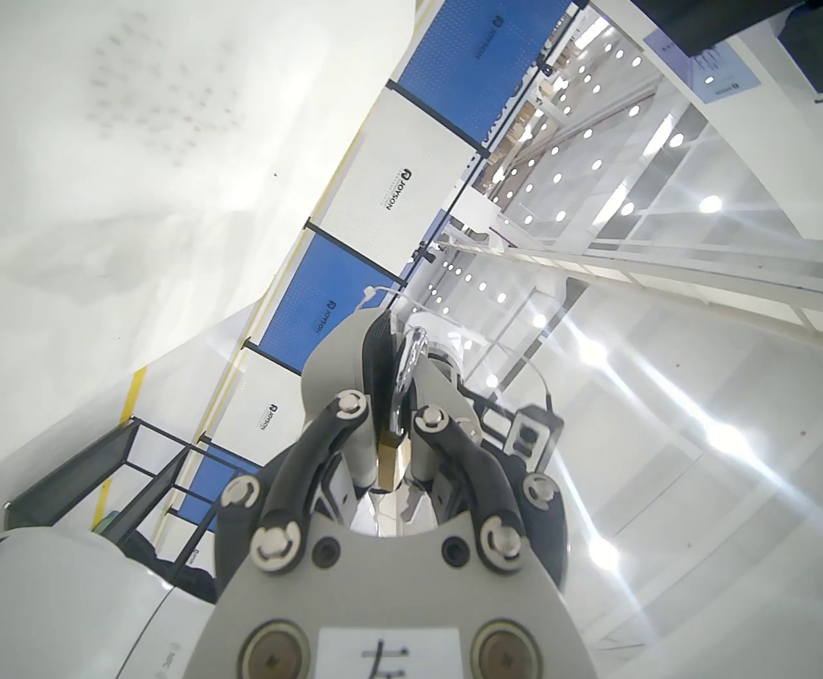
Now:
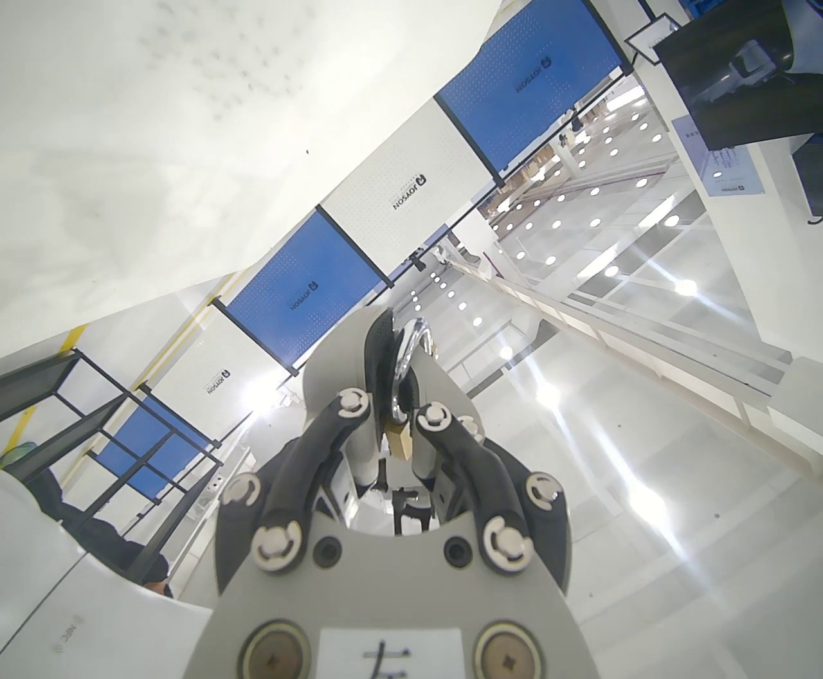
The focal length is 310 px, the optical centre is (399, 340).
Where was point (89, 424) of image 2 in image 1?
[161, 482]
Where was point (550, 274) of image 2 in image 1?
[564, 230]
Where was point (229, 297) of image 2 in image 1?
[258, 336]
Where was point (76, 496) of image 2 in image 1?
[168, 551]
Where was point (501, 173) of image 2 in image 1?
[484, 144]
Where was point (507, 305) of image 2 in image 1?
[528, 273]
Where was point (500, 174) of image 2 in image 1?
[483, 145]
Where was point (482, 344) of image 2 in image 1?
[512, 319]
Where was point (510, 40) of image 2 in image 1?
[456, 12]
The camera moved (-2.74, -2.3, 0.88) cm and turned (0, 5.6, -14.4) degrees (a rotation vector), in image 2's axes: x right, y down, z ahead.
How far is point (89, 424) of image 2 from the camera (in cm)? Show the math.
Match in image 1: (161, 482)
Lens distortion: too large to triangulate
Estimated depth ≈ 172.8 cm
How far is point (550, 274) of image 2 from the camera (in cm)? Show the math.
Match in image 1: (564, 230)
Lens distortion: small
With the camera's turn undone = (564, 230) rotated by (0, -5.6, 14.4) degrees = (548, 274)
Parallax in x = 548 - 550 = -2 px, too small to triangulate
Estimated depth ≈ 875.6 cm
